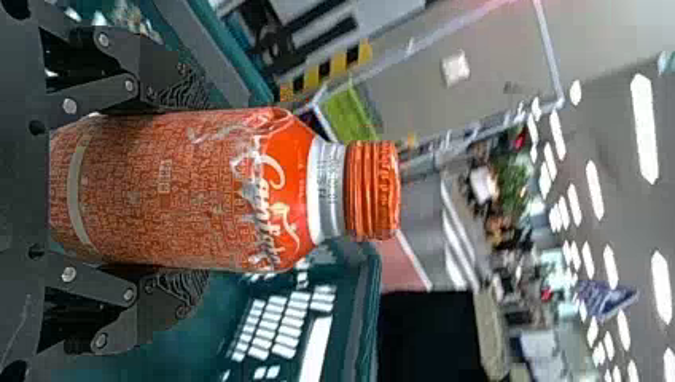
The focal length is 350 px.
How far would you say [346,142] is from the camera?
195.5cm

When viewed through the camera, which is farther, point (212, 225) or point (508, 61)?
point (508, 61)

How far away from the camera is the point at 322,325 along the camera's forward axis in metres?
0.449

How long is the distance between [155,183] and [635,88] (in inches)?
158.10

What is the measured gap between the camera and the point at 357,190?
0.126m

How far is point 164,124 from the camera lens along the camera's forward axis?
0.444 feet

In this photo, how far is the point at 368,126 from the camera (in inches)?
73.55

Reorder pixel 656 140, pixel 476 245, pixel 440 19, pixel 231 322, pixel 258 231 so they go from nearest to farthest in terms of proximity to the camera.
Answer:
pixel 258 231
pixel 231 322
pixel 440 19
pixel 656 140
pixel 476 245

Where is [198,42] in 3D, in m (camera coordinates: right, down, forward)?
(-0.131, -0.139, 0.322)

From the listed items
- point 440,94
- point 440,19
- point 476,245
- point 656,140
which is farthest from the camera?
point 476,245

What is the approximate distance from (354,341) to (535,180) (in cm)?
429.4

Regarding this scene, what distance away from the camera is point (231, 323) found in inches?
20.68

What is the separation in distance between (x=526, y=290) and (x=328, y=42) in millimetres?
3412

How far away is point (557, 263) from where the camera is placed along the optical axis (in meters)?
3.583

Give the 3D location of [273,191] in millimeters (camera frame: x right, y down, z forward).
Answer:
(-22, 1, 117)

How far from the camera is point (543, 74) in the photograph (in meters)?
1.844

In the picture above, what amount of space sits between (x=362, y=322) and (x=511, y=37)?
1.888 meters

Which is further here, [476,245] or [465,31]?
[476,245]

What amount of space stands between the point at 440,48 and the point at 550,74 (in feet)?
1.974

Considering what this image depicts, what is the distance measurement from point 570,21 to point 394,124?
1.030 metres

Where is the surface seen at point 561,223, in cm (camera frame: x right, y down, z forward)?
(251.4, 38.3, 384.8)

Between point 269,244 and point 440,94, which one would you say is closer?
point 269,244

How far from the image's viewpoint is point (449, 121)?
6.890 ft
